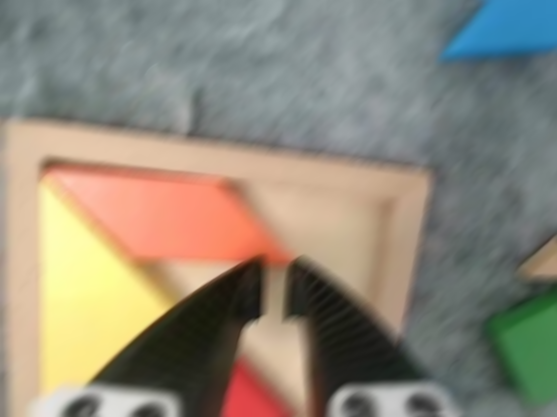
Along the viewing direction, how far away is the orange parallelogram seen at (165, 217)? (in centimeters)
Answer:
12.8
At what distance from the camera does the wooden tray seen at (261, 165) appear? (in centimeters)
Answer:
12.4
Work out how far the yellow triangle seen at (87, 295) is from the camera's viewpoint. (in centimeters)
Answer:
13.0
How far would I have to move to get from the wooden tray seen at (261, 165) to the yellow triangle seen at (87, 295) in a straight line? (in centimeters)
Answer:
7.1
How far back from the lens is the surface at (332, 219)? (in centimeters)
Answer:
13.5
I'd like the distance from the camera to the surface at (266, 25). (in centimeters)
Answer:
12.3
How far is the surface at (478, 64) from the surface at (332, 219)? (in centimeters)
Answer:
6.7
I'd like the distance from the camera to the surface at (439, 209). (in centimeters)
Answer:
13.3
